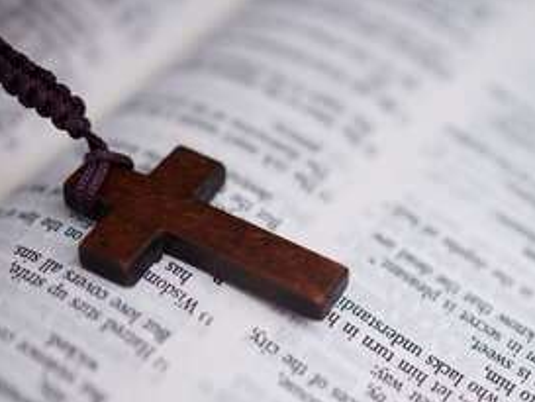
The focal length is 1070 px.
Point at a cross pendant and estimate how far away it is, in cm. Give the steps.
Location: (198, 236)
Edges: (63, 187), (345, 287)
Apparent span = √((345 − 63)² + (287 − 187)²) = 299 px
Real span ≈ 3.9 cm
Depth = focal length × real span / apparent span = 1070 × 3.9 / 299 = 14.0 cm
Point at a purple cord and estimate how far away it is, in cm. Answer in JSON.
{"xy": [42, 102], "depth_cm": 14.2}
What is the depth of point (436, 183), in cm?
15.9
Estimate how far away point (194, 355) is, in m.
0.14
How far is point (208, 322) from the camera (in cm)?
13.7
